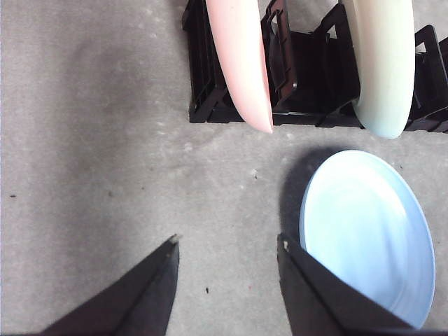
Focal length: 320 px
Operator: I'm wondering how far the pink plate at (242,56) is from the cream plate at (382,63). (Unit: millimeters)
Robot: 121 mm
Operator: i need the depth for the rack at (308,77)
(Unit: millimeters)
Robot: 381 mm
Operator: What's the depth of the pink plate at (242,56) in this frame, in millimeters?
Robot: 217 mm
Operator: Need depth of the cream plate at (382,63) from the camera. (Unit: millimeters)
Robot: 257 mm
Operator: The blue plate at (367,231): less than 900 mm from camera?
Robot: yep
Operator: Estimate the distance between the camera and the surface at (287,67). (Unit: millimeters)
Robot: 299 mm
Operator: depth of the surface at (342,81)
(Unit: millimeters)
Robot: 363 mm
